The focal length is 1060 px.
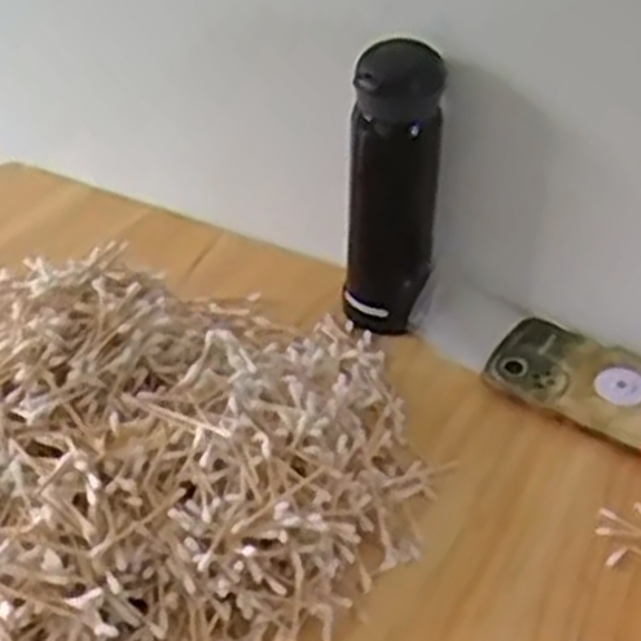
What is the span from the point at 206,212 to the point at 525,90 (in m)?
0.441

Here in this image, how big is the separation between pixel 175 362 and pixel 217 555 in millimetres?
160

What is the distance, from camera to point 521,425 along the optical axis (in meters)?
0.747

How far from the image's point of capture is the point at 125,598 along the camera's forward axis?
565mm

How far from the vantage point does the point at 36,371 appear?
2.030 feet

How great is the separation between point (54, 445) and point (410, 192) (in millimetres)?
327

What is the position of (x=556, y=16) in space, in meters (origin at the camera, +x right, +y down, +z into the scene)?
(0.135, -0.174, 0.597)

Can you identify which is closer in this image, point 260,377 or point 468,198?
point 260,377

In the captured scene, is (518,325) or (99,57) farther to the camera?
(99,57)

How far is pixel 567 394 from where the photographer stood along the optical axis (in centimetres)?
74.9

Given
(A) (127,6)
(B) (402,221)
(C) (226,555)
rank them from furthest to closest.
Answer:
(A) (127,6) > (B) (402,221) > (C) (226,555)

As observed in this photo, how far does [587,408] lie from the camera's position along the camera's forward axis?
752 mm

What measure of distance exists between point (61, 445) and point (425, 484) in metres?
0.236

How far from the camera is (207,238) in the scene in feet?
3.069

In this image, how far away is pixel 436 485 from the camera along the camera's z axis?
688 millimetres

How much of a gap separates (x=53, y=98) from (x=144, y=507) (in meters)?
0.595

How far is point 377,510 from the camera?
650 millimetres

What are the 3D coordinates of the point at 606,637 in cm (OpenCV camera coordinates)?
(16.3, 18.0, 59.5)

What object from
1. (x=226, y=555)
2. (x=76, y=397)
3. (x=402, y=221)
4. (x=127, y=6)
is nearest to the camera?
(x=226, y=555)

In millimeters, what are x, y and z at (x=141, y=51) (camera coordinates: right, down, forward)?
(-160, -240, 953)

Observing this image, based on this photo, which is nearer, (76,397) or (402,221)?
(76,397)

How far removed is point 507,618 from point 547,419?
17.9 centimetres

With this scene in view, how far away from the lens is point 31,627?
532 mm
